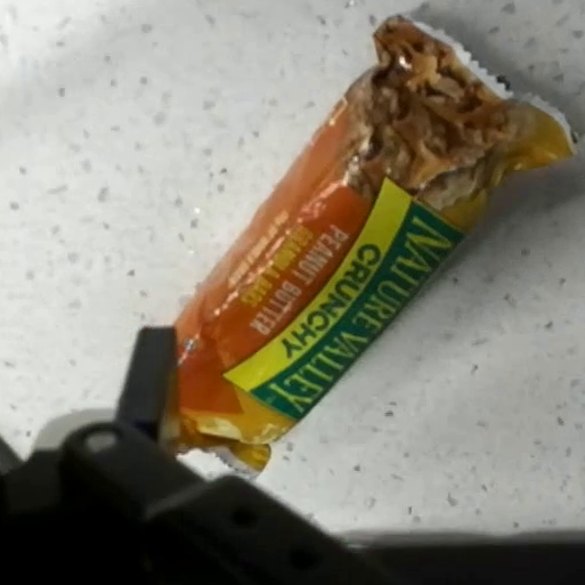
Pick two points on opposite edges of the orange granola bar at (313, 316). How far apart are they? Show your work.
True size ≈ 12.0 cm
Opposite edges: (219, 449), (487, 73)
Size in the image = √((487 − 219)² + (449 − 73)²) = 462 px
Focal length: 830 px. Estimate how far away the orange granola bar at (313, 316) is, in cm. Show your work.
Depth = focal length × true size / size in the image = 830 × 12.0 / 462 = 21.6 cm
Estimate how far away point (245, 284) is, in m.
0.20
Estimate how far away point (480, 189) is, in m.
0.19
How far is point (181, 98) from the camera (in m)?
0.21
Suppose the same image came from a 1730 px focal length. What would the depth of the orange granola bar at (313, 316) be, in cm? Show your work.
Depth = focal length × true size / size in the image = 1730 × 12.0 / 462 = 44.9 cm
